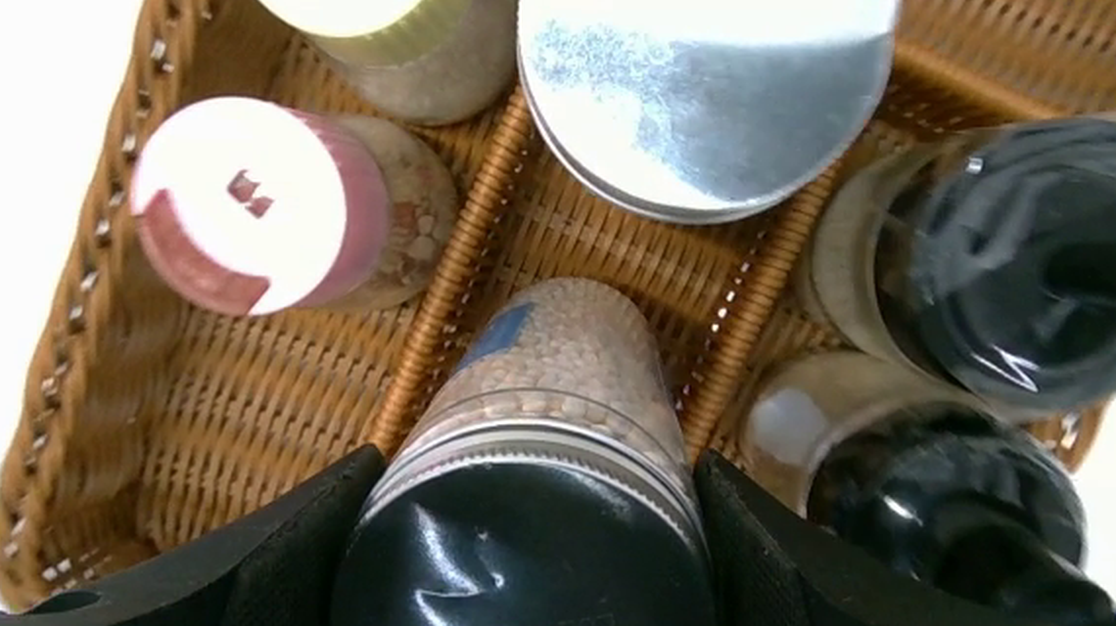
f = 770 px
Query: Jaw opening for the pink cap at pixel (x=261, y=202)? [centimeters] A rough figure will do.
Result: 5
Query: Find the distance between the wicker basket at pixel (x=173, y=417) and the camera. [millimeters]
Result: 284
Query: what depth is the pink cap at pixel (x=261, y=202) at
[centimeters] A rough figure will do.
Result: 16
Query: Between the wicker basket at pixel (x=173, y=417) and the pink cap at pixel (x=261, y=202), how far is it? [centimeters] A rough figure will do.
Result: 16
